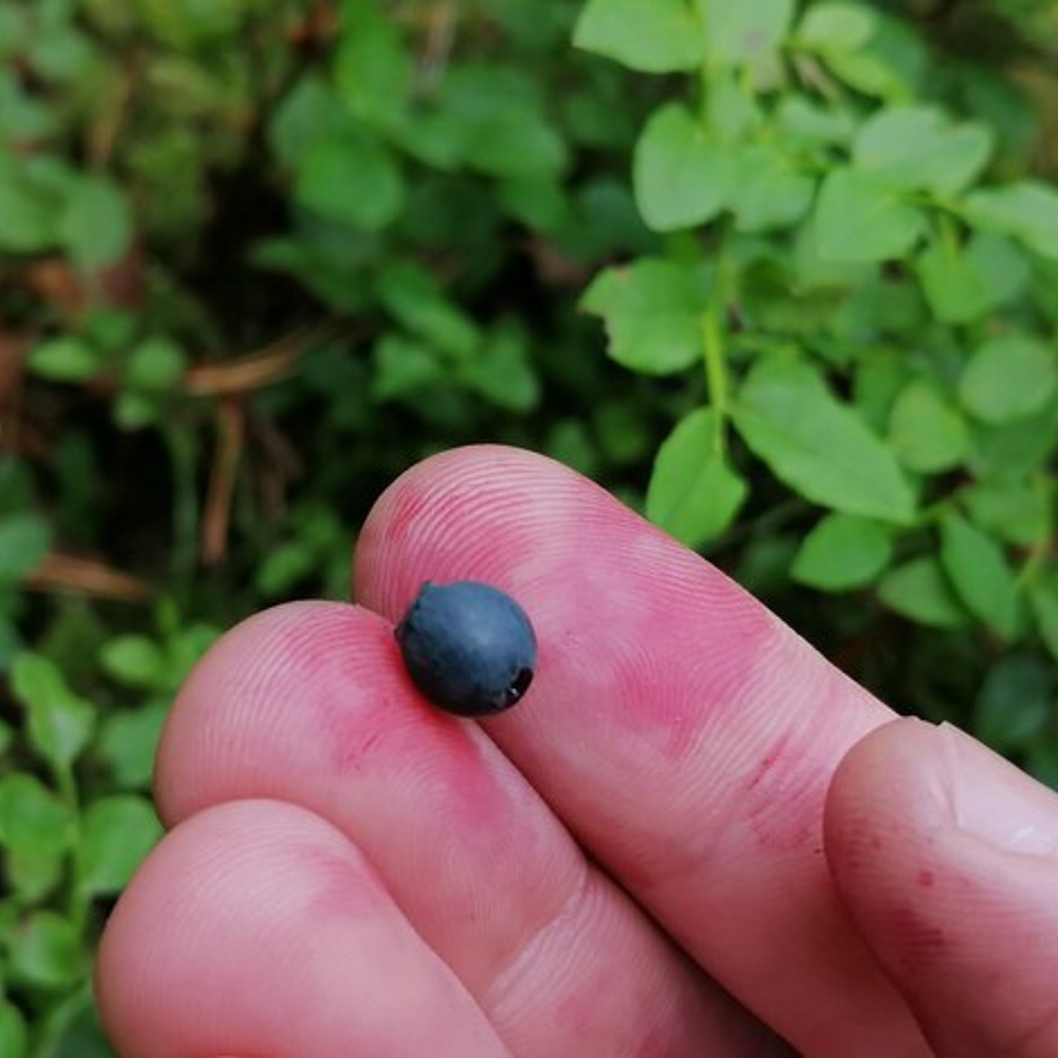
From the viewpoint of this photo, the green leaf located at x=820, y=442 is 9 in away.
